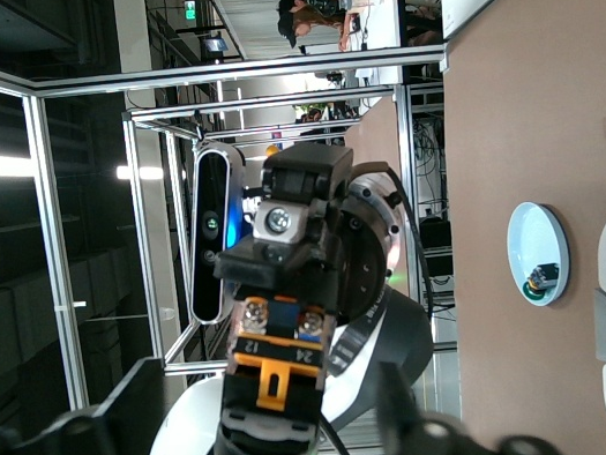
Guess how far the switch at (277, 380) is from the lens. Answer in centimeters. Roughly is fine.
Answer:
It's 21 centimeters away.
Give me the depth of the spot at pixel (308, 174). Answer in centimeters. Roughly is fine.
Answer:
Close to 23 centimeters.
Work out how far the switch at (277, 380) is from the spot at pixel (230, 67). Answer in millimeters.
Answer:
I get 1188 millimeters.
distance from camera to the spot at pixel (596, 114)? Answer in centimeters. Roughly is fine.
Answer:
Depth: 61 centimeters.
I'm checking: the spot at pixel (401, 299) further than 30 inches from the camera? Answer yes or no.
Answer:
No
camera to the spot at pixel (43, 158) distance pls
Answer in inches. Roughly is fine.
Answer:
Close to 49 inches.
